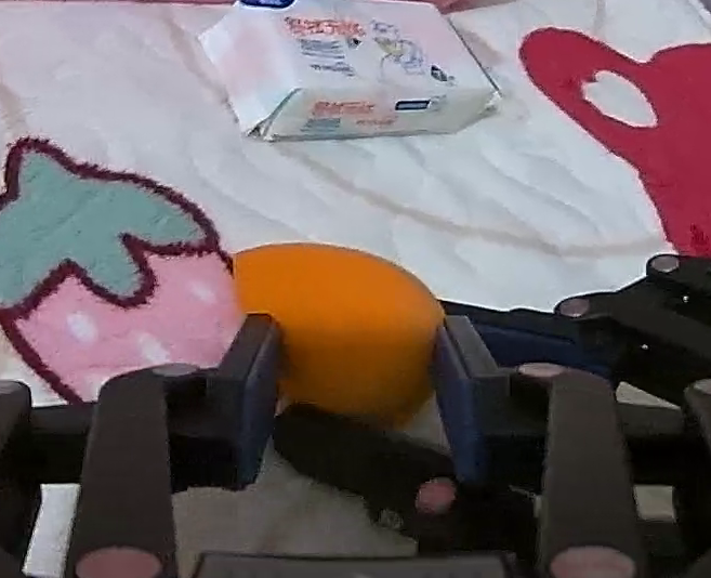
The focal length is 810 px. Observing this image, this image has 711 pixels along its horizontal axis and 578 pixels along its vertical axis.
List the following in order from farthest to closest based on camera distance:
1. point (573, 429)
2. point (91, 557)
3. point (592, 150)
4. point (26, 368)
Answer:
point (592, 150)
point (26, 368)
point (573, 429)
point (91, 557)

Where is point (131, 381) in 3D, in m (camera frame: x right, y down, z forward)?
(-0.028, 0.012, 0.101)

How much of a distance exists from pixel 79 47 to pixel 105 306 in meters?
0.080

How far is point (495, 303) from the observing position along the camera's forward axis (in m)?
0.229

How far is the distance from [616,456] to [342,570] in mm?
33

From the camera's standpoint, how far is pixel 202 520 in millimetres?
159

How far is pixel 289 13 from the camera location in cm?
22.5

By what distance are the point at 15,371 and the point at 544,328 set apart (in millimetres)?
115

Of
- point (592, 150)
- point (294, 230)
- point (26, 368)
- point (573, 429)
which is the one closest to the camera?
point (573, 429)

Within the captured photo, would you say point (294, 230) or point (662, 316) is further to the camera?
point (294, 230)

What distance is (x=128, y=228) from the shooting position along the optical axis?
0.614 ft

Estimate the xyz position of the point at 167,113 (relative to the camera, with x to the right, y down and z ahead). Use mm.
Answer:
(-51, -47, 211)

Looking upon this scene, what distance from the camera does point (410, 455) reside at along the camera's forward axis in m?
0.152

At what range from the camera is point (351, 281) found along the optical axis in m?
0.159

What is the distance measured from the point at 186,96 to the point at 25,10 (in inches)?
2.10

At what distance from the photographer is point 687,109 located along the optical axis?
32.7 centimetres

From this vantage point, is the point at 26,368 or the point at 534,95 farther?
the point at 534,95

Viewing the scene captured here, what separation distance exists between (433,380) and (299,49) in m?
0.111

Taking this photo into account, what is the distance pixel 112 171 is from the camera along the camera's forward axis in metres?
0.193

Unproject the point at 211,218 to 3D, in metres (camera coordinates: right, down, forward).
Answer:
(-0.036, -0.017, 0.200)

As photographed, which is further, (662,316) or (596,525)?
(662,316)

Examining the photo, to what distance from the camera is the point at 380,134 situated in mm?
243

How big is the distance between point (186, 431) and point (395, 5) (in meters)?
0.190
